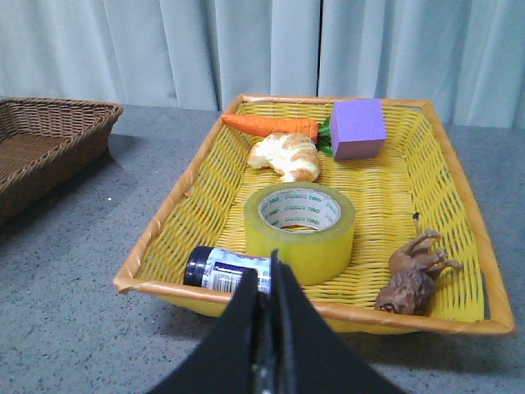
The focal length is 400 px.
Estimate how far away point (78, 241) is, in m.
0.456
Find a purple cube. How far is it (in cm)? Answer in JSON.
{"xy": [358, 127], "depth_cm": 51.7}
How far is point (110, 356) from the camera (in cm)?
33.0
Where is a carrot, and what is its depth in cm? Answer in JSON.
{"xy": [269, 124], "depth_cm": 55.3}
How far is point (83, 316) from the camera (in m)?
0.365
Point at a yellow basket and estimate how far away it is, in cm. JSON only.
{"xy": [472, 246], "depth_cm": 34.3}
